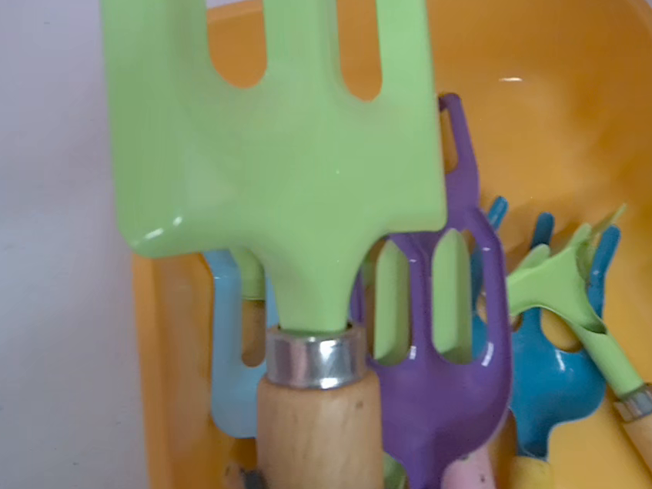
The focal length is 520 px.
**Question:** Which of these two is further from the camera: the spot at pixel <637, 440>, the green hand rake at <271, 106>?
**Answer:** The spot at pixel <637, 440>.

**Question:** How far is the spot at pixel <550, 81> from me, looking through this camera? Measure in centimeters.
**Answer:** 30.1 centimeters.

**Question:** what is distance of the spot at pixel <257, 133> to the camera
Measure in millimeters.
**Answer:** 82 millimeters.

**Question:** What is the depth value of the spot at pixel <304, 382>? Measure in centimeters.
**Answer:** 8.3 centimeters.

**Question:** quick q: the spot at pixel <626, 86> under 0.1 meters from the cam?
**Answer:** No.

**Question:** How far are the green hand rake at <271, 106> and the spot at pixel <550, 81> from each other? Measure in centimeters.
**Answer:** 26.6 centimeters.

